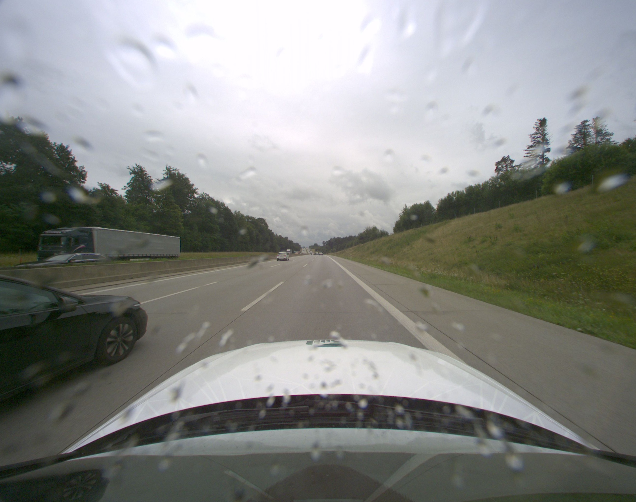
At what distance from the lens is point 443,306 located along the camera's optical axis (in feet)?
21.1

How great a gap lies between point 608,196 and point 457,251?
9.81m

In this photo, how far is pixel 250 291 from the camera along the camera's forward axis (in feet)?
30.2

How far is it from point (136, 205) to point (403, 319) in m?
82.9

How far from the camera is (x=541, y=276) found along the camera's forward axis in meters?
10.2

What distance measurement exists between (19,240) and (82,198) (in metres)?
10.3

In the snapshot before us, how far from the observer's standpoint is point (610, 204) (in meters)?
14.5

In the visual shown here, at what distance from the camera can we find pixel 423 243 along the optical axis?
32468mm

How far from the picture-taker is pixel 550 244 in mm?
13289

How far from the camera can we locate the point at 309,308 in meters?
6.36

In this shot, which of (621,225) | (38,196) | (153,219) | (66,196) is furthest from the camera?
(153,219)

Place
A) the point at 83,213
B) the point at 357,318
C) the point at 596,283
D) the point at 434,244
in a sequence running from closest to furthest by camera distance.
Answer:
1. the point at 357,318
2. the point at 596,283
3. the point at 434,244
4. the point at 83,213

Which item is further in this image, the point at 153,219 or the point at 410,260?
the point at 153,219

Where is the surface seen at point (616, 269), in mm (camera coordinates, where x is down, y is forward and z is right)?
(672, 8362, 10342)

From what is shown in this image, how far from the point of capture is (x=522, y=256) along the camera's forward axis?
43.9 feet

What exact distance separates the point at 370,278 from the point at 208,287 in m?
8.04

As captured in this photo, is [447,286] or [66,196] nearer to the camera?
[447,286]

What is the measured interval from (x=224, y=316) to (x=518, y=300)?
25.4ft

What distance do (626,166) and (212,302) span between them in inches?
1537

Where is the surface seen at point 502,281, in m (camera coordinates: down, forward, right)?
(1.49, 11.23, 8.50)

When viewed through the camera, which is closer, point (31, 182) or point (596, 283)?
point (596, 283)

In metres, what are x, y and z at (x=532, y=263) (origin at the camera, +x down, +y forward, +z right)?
(0.66, 11.64, 10.29)

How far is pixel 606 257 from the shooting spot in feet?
31.6
